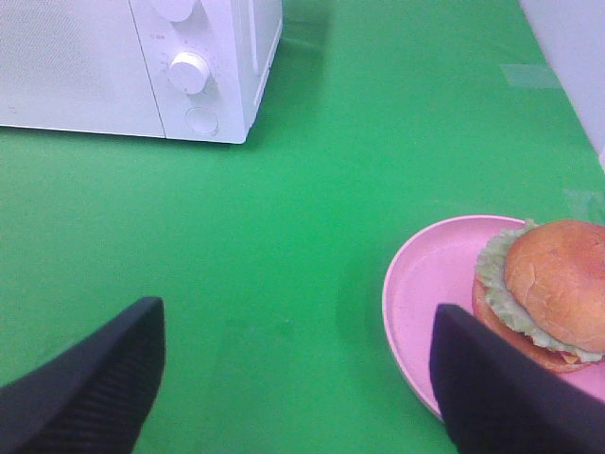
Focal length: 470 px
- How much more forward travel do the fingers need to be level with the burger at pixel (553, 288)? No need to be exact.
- 18 cm
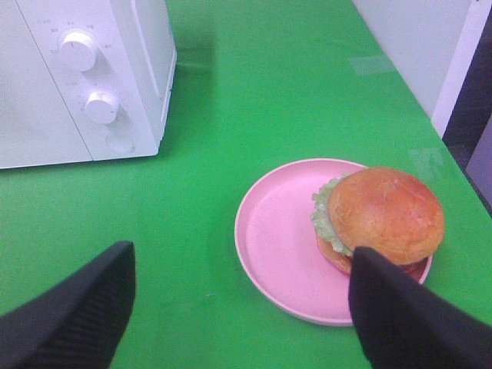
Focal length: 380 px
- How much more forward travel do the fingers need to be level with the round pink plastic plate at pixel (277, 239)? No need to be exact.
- 28 cm
